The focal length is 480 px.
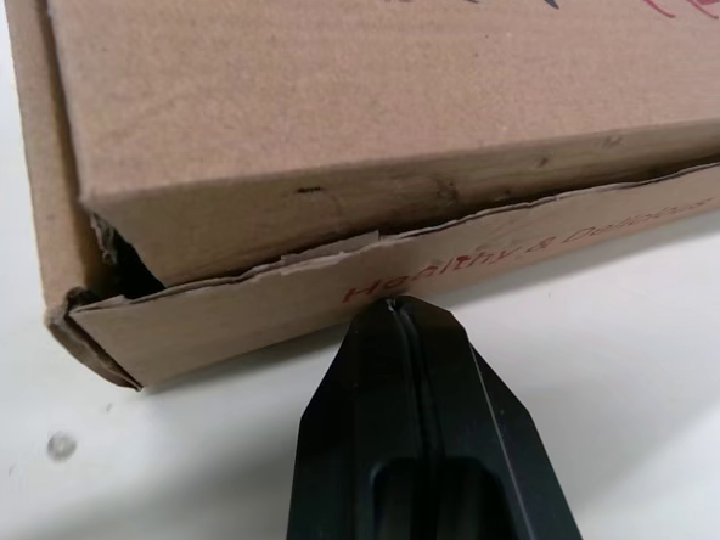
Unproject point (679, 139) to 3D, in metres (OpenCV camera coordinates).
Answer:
(0.060, -0.025, 0.089)

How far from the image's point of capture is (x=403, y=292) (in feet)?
0.32

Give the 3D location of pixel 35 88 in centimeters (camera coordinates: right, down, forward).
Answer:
(-4.3, -2.4, 6.2)

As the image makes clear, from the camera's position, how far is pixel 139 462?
0.09 m

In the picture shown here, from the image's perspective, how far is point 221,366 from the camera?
0.10 meters

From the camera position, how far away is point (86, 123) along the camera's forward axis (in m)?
0.05

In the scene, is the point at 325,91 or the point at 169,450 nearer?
the point at 325,91

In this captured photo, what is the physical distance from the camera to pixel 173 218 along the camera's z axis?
0.05 meters

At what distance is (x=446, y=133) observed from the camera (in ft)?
0.21

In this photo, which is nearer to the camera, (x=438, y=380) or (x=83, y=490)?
(x=438, y=380)

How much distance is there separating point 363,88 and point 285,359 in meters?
0.06

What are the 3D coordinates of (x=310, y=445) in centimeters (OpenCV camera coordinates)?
(-0.6, 2.2, 6.1)

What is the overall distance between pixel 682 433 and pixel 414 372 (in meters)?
0.09

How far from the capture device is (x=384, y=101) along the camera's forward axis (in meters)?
0.06

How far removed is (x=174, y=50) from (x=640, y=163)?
0.275 ft

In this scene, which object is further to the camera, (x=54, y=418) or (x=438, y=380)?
(x=54, y=418)

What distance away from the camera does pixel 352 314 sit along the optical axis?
95 mm

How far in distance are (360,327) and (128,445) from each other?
5.7 centimetres

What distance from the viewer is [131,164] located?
0.05 metres

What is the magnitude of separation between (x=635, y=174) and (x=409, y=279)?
0.05 metres

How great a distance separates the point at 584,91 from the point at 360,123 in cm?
4.2
